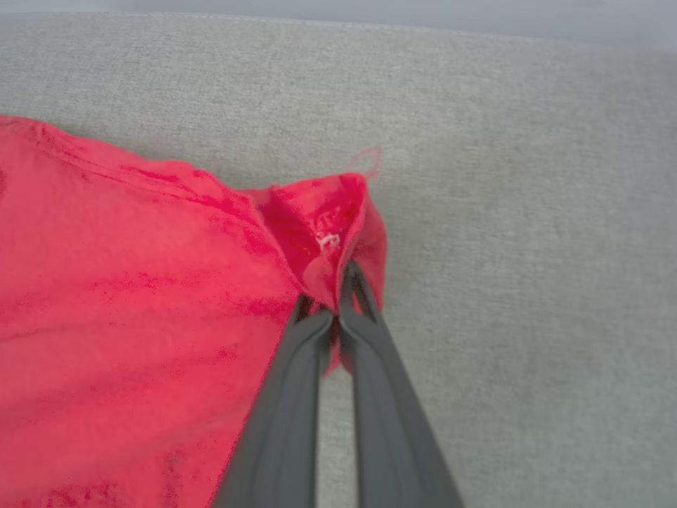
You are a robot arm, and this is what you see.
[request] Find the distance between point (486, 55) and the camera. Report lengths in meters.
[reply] around 0.223 meters
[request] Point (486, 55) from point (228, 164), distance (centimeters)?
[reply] around 18.0 centimeters
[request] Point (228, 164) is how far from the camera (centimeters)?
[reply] around 20.1 centimeters
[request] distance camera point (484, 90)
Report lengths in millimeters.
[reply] around 216 millimeters
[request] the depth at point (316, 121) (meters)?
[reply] around 0.208 meters
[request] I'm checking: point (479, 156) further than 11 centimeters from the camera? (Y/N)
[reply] Y
